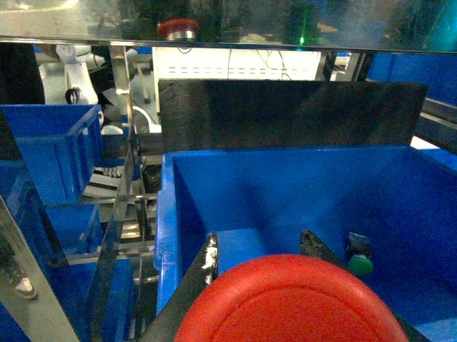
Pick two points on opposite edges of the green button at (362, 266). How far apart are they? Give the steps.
Physical size ~ 3.9 cm
Edges: (349, 260), (371, 271)
Apparent size = sqrt((371 - 349)**2 + (271 - 260)**2) = 25 px
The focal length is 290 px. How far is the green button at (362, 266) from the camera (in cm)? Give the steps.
Distance from the camera = focal length * physical size / apparent size = 290 * 3.9 / 25 = 45.2 cm
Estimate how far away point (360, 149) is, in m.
0.530
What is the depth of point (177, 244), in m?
0.288
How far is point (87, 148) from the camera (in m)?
0.725
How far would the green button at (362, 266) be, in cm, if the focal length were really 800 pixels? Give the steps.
Distance from the camera = focal length * physical size / apparent size = 800 * 3.9 / 25 = 124.8 cm
